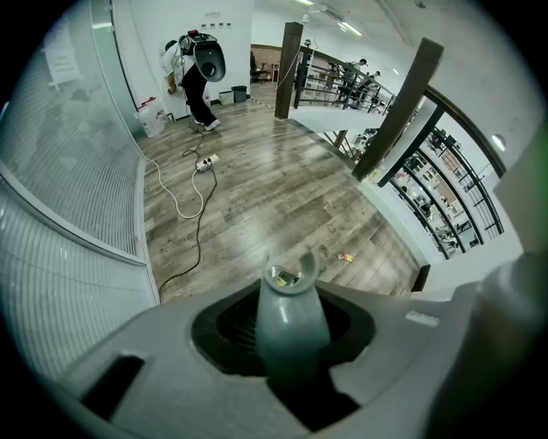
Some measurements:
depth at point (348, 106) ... 262.4 cm
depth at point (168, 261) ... 67.8 cm
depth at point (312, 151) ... 134.5 cm
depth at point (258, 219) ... 87.9 cm
